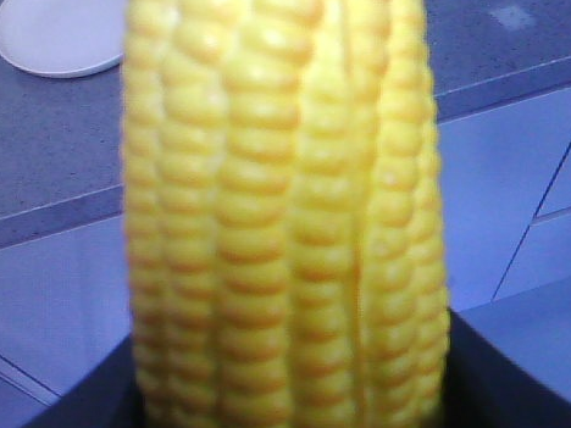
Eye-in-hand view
> what is distance of the spot at (427, 348) to the camera
[centimeters]
Maybe 9.0 cm.
> How far does the spot at (434, 331) lie from the point of view of this shot, in centimeters?
9.1 cm or so.
> what depth is the spot at (265, 243) at
[centimeters]
The depth is 7.8 cm.
> The spot at (259, 293): more than 10 cm from the lens or not?
No
